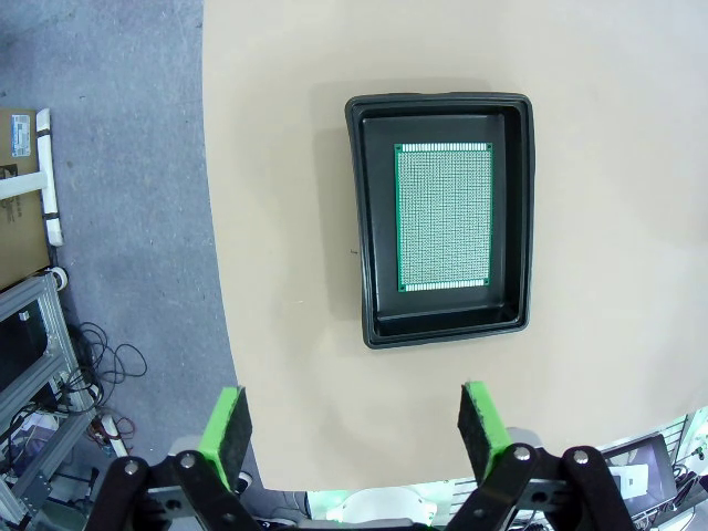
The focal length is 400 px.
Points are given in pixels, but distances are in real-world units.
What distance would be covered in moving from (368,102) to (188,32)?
1.082 m

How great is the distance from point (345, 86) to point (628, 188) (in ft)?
0.905

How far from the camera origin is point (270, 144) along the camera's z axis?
0.954 ft

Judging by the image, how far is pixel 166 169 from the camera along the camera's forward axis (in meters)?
1.123

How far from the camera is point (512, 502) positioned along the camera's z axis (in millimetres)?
73

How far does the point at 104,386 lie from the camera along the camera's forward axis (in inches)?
54.07

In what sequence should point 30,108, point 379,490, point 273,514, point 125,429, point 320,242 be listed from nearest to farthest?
point 320,242
point 379,490
point 30,108
point 125,429
point 273,514

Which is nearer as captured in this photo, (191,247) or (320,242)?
(320,242)

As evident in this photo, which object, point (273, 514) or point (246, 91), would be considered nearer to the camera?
point (246, 91)

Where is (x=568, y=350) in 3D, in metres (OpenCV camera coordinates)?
(0.217, 0.082, 0.360)

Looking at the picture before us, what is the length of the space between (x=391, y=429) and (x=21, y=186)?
1328 mm

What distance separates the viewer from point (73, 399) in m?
1.190

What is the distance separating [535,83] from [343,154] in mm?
172

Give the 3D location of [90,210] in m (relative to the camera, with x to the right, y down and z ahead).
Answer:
(-0.908, -0.203, 1.149)

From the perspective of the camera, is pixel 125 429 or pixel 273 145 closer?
pixel 273 145

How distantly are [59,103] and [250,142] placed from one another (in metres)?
1.285

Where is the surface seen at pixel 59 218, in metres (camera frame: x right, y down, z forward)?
(-1.061, -0.185, 1.146)

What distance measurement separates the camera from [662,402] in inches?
15.68

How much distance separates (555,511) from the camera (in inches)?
3.35

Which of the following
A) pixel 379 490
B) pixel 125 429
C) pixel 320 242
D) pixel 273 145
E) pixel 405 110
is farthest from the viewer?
pixel 125 429

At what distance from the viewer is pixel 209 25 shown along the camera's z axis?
258 millimetres

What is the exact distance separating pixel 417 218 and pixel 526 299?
0.112 metres

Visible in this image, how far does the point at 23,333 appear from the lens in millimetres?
983
